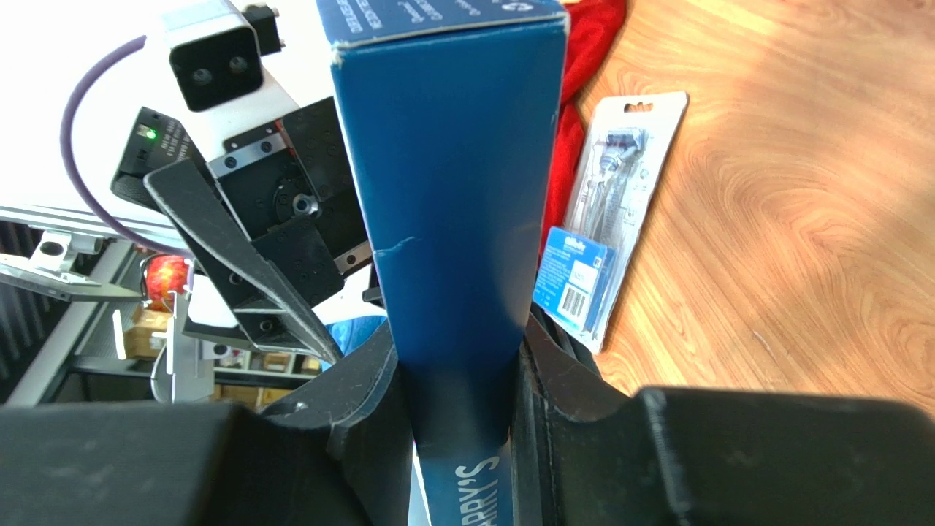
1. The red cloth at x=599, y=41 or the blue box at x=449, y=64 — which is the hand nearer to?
the blue box
